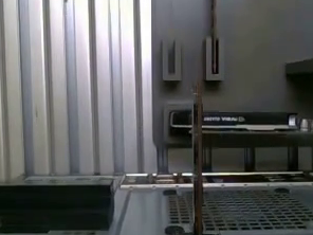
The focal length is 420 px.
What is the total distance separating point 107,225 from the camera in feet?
0.73

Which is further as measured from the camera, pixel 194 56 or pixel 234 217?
pixel 194 56

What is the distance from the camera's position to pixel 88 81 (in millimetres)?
368

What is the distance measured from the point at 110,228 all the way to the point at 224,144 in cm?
17.0

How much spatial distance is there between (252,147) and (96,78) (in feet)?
0.50

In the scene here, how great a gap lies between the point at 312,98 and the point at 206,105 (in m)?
0.09

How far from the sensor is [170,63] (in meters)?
0.35

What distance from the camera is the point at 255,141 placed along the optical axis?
0.37 m

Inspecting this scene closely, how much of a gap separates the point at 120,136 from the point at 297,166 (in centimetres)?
16.2

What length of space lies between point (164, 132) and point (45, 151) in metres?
0.11

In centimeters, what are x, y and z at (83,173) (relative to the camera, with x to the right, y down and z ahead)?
(-6.5, 5.0, 37.2)

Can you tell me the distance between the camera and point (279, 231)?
0.718 ft

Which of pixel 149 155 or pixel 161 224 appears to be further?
pixel 149 155

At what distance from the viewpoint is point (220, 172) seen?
373mm

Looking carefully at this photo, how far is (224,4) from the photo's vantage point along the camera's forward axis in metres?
0.36

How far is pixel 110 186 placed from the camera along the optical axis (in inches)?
9.51

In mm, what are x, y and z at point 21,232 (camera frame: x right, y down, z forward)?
(-70, 60, 218)

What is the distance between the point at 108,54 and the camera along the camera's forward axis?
0.37 metres

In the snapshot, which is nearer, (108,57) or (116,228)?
(116,228)

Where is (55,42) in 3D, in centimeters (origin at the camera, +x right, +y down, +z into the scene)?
(-8.7, -6.5, 36.6)

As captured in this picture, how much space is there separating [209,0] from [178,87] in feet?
0.26
